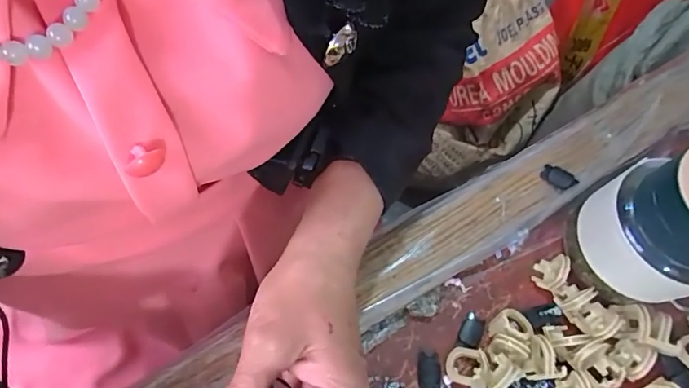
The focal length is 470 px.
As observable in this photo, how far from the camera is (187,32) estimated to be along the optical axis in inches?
6.16

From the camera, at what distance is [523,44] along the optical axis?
817 millimetres

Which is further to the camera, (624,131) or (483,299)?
(624,131)

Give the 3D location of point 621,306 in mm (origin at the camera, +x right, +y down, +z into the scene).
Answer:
(177, 72, 304)

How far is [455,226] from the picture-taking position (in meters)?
0.31

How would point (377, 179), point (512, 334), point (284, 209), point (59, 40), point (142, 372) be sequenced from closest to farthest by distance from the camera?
point (59, 40), point (377, 179), point (512, 334), point (284, 209), point (142, 372)

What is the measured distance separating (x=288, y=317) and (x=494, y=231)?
0.17 m

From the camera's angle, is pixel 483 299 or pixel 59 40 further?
pixel 483 299

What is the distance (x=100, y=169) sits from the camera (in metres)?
0.16

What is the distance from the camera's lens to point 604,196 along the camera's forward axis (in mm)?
287

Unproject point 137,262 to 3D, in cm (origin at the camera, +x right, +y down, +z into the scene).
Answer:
(-12.2, 4.0, 27.3)

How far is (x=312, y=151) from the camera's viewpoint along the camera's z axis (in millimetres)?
280

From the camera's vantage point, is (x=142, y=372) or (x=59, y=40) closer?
(x=59, y=40)

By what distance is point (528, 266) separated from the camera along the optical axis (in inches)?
12.81

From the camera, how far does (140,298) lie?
11.74 inches

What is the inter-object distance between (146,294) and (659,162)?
31.8 cm

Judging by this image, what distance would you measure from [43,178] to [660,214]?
280mm

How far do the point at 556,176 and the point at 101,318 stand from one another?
1.051ft

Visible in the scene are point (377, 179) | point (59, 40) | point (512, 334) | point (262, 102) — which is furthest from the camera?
point (512, 334)

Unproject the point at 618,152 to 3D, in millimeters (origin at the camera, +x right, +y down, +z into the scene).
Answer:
(198, -30, 344)

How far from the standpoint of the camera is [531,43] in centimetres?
82.1

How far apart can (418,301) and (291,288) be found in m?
0.12

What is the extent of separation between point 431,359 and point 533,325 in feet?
0.23
